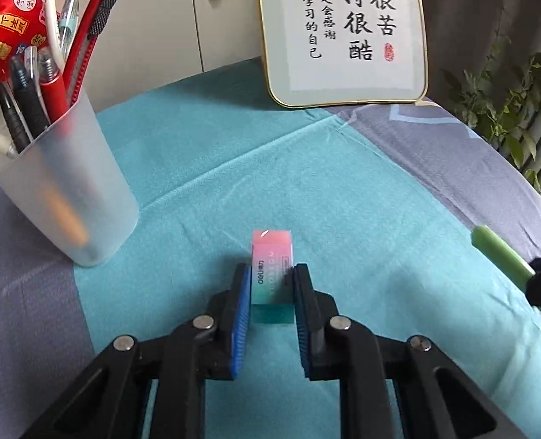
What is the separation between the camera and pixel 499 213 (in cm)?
16.6

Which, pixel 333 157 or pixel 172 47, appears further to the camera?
pixel 172 47

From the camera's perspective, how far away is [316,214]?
169 mm

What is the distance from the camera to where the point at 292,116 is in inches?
9.07

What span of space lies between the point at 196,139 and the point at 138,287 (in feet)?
0.436

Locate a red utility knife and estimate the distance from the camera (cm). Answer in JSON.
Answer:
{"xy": [95, 24], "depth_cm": 7.6}

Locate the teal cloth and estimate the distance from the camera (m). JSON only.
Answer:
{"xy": [231, 166], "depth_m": 0.193}

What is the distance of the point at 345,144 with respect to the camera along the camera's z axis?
0.207 metres

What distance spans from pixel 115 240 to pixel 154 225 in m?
0.029

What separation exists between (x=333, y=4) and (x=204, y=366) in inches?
11.33

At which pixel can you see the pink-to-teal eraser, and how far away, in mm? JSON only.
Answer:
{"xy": [272, 265], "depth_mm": 122}

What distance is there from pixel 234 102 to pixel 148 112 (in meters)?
0.095

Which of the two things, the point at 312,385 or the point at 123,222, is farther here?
the point at 123,222

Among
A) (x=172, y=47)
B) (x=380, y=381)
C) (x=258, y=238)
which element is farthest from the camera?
(x=172, y=47)

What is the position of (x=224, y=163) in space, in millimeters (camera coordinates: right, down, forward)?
(-35, -42, 195)

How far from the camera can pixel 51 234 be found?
112mm

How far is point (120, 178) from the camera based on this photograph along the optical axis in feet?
0.474

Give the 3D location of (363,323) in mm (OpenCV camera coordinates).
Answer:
(50, 56, 128)

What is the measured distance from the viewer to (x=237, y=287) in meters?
0.102

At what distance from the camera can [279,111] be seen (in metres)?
0.236
